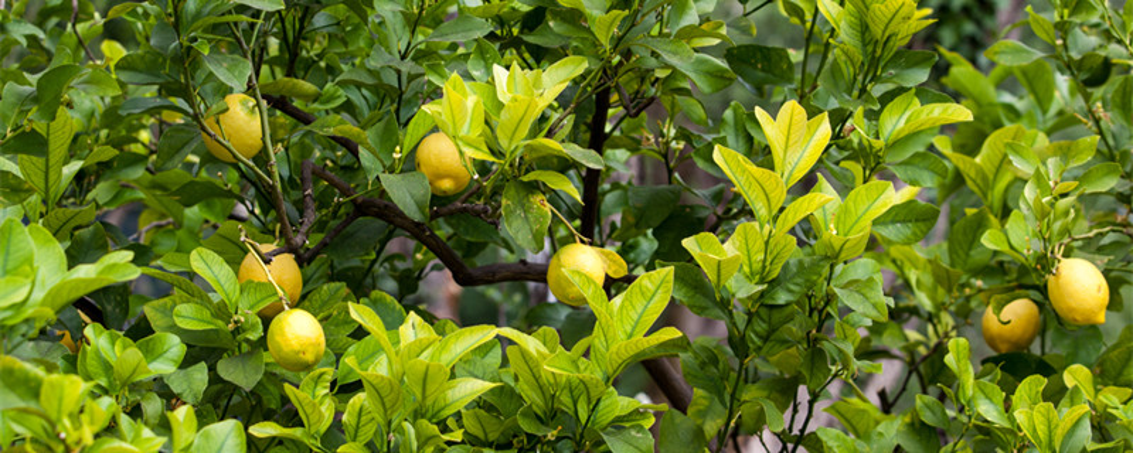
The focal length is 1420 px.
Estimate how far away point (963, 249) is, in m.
1.757
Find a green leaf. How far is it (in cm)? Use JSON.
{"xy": [53, 159], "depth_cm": 141.1}
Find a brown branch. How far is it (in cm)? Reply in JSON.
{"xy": [434, 239], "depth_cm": 151.2}
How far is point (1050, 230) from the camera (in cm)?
154.1
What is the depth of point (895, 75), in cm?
153.4
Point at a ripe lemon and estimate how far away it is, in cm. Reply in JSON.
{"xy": [237, 129], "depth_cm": 149.3}
